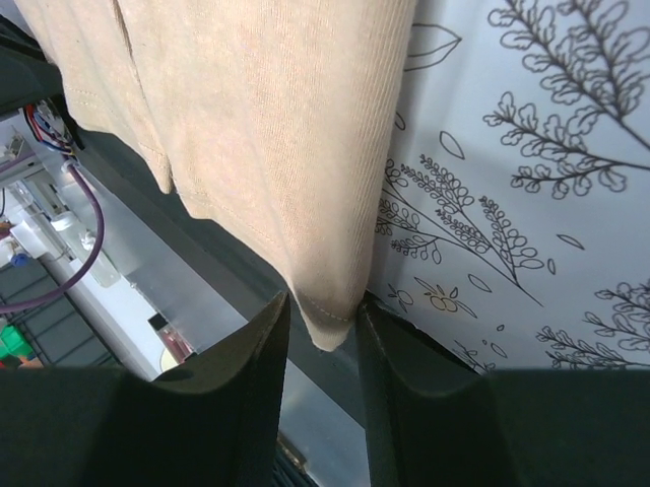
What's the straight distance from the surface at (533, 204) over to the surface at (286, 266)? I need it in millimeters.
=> Straight line: 93 mm.
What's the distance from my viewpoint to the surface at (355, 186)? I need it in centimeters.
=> Looks like 9.7 cm.
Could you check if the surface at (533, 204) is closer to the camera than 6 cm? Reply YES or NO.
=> NO
